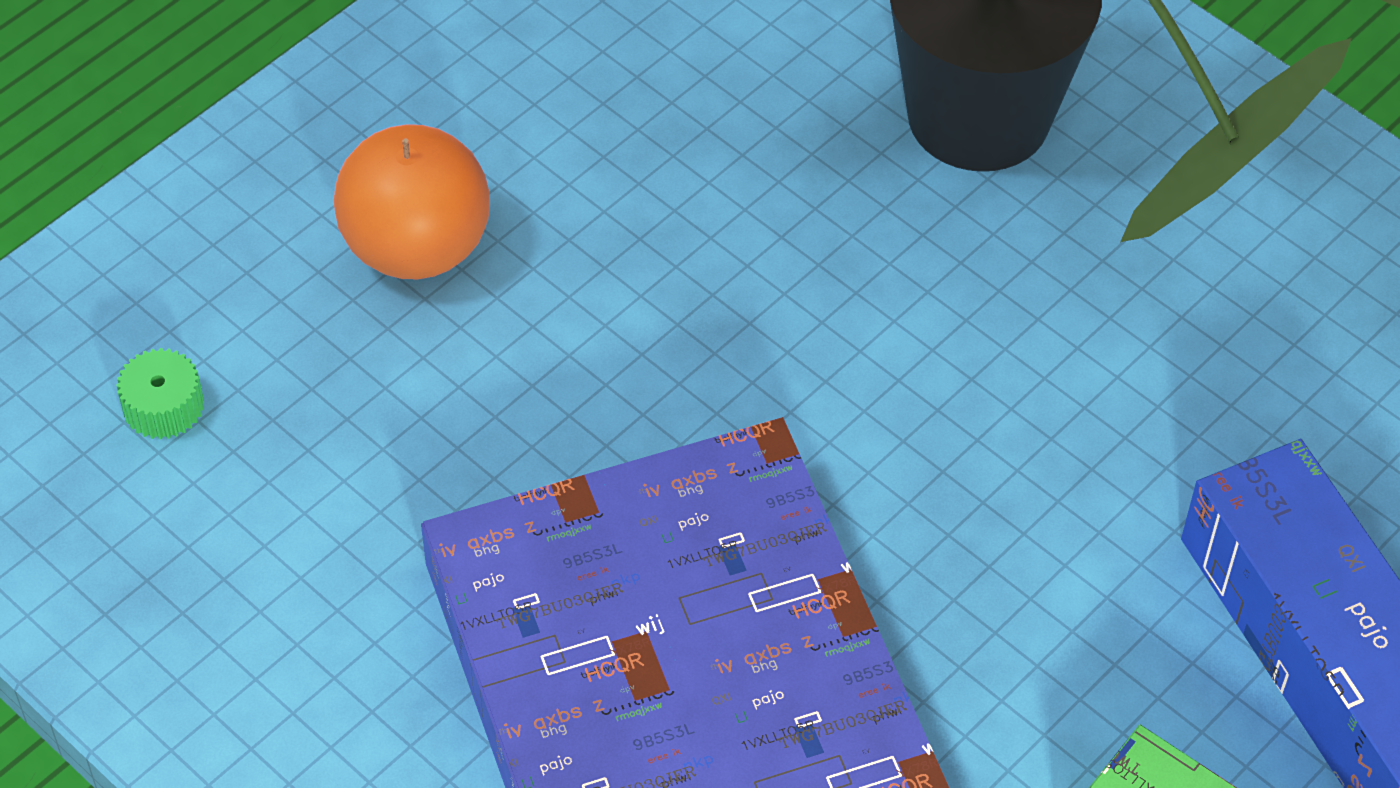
Query: How wide do my fingers need to spread to hold the gear, in feet?
Result: 0.1 feet
Query: Report the depth value at the gear. In feet, please.
Result: 4.1 feet
